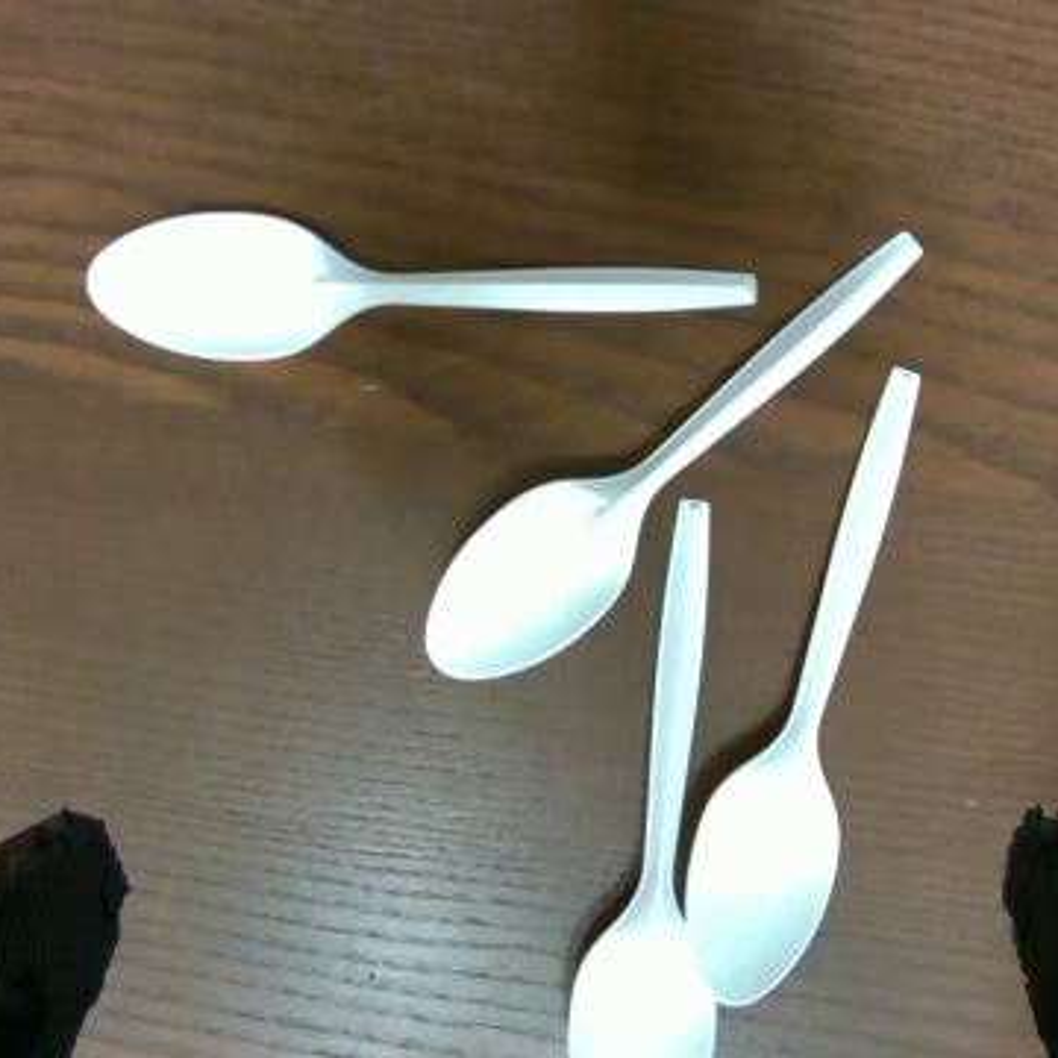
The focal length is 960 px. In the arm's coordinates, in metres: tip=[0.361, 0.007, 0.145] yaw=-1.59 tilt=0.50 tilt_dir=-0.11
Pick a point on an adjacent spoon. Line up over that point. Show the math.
Adjacent spoon: at (765, 856)
Where the gripper would land: (520, 686)
Gap right in the picture ≈ 0.064 m
Gap up in the picture ≈ -0.043 m
Picture right, in the arm's axes = (cos(yaw), sin(yaw)) = (cos(-1.59), sin(-1.59)) = (-0.019, -1.000)
Picture up, in the arm's axes = (-sin(yaw), cos(yaw)) = (1.000, -0.019)
Move = gap right · picture right + gap up · picture up = 0.064 · (-0.019, -1.000) + (-0.043) · (1.000, -0.019) = (-0.044, -0.063) m
Goal = tip + move = (0.361, 0.007) + (-0.044, -0.063) = (0.317, -0.056) m
Length of the move = √((-0.044)² + (-0.063)²) = 0.077 m
Lined up to begin with (within 0.02 m)? 0.077 ≥ 0.02, so no
